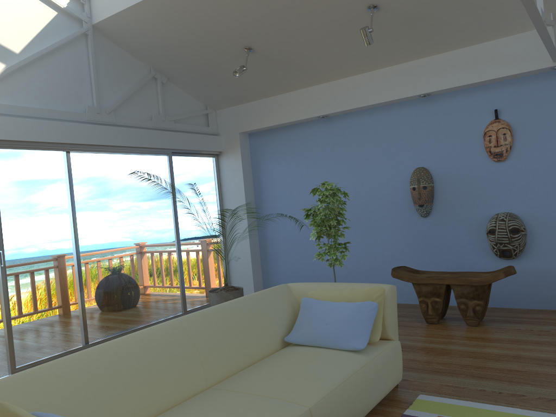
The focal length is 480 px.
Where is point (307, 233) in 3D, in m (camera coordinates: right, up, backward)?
(0.36, -0.31, -5.99)

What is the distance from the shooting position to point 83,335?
15.3 ft

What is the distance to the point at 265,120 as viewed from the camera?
236 inches

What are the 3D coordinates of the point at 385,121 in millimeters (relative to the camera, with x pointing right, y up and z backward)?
(1185, 963, -5320)

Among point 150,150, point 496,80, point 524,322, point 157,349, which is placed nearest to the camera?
point 157,349

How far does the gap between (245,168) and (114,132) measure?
1.83m

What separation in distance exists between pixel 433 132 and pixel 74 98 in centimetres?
367

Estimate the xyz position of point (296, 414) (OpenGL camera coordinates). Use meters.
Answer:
(0.08, -0.87, -2.04)

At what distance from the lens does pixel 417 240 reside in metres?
5.20

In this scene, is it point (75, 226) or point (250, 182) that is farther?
point (250, 182)

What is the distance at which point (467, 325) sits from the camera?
14.0 feet

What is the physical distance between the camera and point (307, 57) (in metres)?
5.06

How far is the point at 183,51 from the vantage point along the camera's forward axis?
17.2 feet

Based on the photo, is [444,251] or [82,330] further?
[444,251]

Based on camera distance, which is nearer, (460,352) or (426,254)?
(460,352)

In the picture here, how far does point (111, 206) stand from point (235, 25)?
7.30 feet

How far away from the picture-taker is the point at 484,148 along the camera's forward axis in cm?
475

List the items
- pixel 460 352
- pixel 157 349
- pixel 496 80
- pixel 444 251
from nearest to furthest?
pixel 157 349
pixel 460 352
pixel 496 80
pixel 444 251

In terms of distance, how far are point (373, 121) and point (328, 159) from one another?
700 millimetres

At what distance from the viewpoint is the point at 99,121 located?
494 centimetres

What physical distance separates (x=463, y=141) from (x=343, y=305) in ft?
8.95

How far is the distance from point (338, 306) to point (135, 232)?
9.85 feet

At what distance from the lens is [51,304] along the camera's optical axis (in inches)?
174
